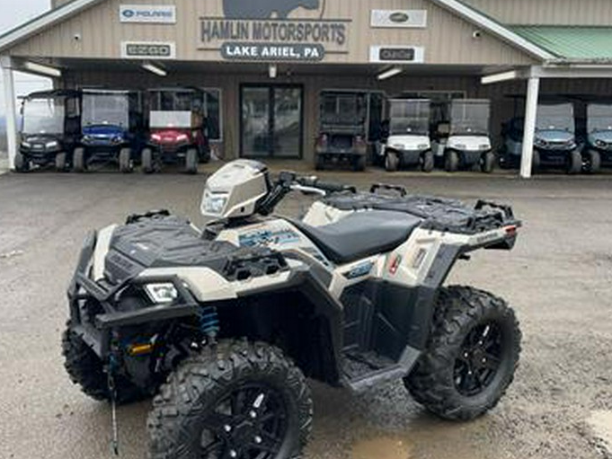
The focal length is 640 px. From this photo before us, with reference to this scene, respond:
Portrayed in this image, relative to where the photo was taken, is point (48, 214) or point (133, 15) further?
point (133, 15)

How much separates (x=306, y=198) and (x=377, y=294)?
8.37 meters

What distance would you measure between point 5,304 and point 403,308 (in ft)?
12.6

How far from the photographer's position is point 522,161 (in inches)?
662

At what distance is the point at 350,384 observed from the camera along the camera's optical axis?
308 centimetres

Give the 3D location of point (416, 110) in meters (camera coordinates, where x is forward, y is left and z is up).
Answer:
(17.55, -3.00, 3.25)

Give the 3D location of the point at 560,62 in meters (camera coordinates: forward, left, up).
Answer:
(16.06, -6.25, 4.11)

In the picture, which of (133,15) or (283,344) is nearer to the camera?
(283,344)

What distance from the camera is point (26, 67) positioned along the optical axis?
16728 mm

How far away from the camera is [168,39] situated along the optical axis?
15.3 metres

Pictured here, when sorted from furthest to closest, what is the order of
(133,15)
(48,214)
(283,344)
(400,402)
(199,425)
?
(133,15), (48,214), (400,402), (283,344), (199,425)

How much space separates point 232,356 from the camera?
2626 millimetres

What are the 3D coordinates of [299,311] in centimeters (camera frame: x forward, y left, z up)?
(303, 3, -39)

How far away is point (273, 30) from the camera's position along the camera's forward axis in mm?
15556

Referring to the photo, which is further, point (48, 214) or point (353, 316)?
point (48, 214)

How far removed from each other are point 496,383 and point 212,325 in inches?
72.3

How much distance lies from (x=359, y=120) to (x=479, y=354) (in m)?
14.5

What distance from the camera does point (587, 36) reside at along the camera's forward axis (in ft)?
63.5

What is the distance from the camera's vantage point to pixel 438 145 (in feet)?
58.4

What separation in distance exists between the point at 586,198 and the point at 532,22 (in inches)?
401

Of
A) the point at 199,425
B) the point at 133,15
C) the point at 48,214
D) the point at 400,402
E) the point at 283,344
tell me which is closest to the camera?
the point at 199,425

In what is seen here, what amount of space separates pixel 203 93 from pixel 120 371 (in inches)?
666

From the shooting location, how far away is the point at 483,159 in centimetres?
1748
